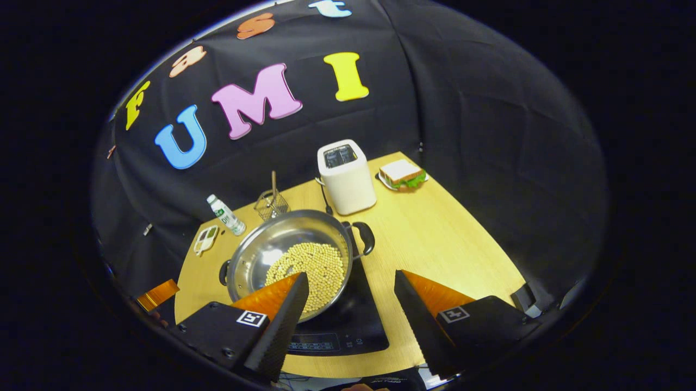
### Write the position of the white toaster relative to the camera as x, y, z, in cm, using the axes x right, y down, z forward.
(-0.6, -5.8, 42.5)

